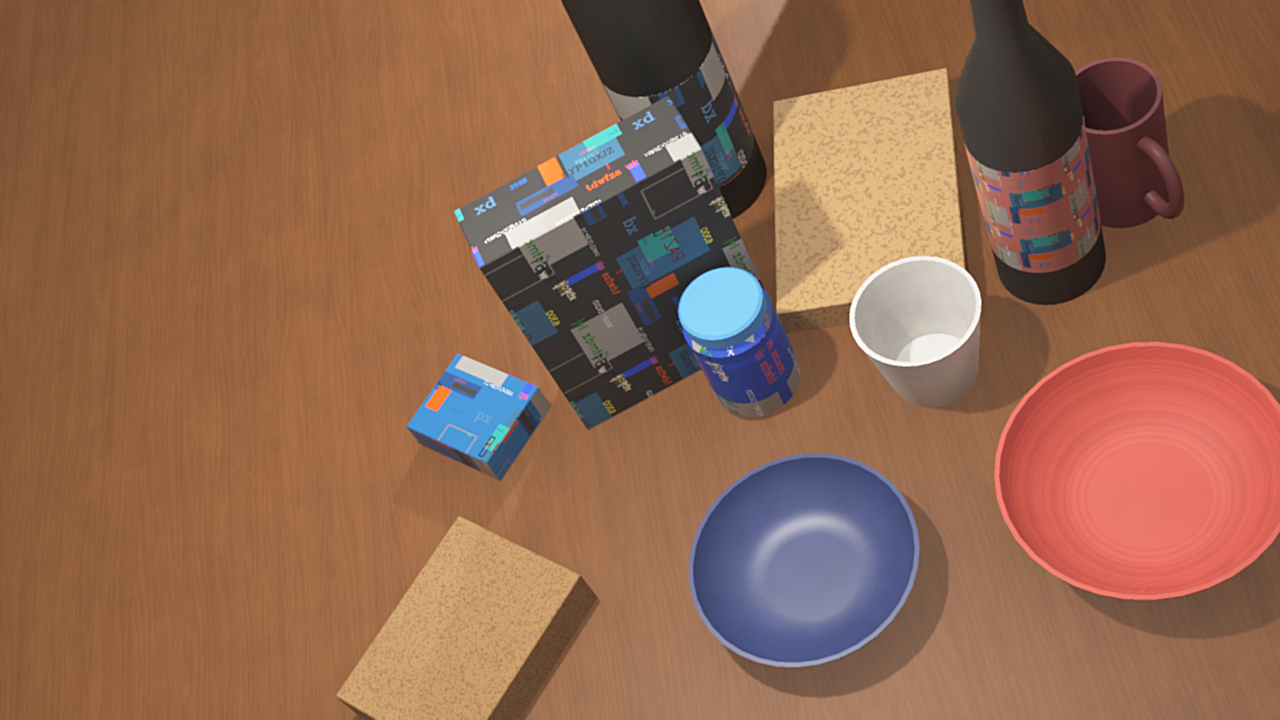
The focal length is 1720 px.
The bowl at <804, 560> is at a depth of 45.4 inches.
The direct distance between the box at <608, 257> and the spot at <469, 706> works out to 12.2 inches.
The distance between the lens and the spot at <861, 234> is 49.5 inches.
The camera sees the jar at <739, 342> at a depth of 45.5 inches.
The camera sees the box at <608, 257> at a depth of 45.1 inches.
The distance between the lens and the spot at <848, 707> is 43.0 inches.
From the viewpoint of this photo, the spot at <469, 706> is 44.7 inches away.
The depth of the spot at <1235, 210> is 47.2 inches.
